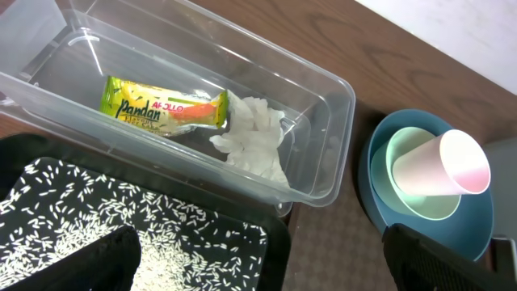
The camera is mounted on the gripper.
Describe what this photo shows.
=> A clear plastic container holds a yellow packet and a crumpled white item. To its right, a pink cup and a green cup sit in a blue bowl, and a black-edged speckled surface is at the lower left. Dark gripper fingers show at the bottom of the view.
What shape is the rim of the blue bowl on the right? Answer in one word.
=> Round
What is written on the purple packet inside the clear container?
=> The packet is yellow, not purple, and the readable word on it is "Pandan".
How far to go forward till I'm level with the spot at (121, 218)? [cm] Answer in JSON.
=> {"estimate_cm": 12.5}
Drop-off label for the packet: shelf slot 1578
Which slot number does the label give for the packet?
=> The label gives shelf slot 1578.
